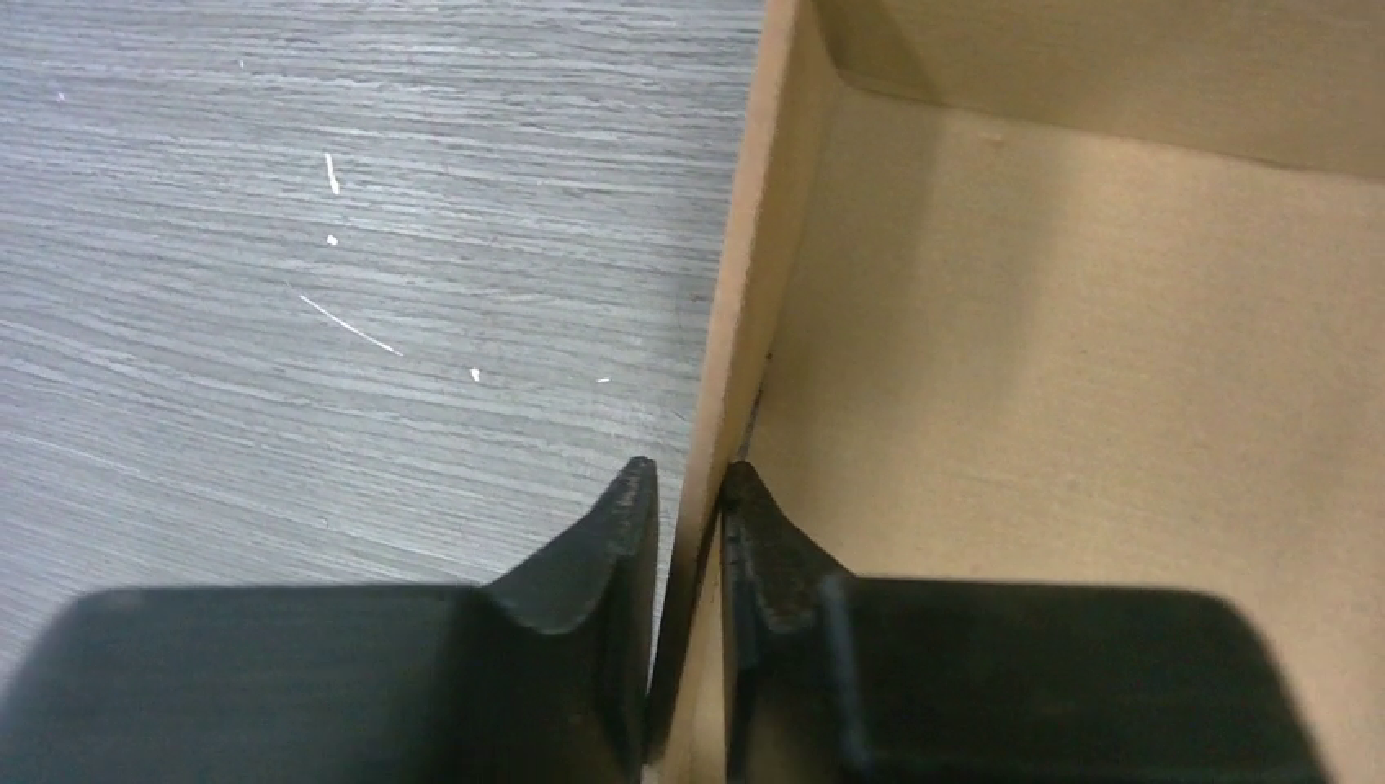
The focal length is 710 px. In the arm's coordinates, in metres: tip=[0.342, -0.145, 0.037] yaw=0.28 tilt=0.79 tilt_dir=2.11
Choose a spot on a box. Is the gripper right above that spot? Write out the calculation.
Box: pixel (1046, 330)
Going straight down, the gripper lands at: (705, 460)
Error right in the picture: about 0.074 m
Error up in the picture: about 0.032 m
Picture right, in the arm's axes = (cos(yaw), sin(yaw)) = (cos(0.28), sin(0.28)) = (0.961, 0.276)
Picture up, in the arm's axes = (-sin(yaw), cos(yaw)) = (-0.276, 0.961)
Move = error right * picture right + error up * picture up = 0.074 * (0.961, 0.276) + 0.032 * (-0.276, 0.961) = (0.062, 0.051) m
Goal = tip + move = (0.342, -0.145) + (0.062, 0.051) = (0.404, -0.094) m
Length of the move = sqrt(0.062^2 + 0.051^2) = 0.080 m
Lined up (within 0.02 m)? 0.080 >= 0.02, so no
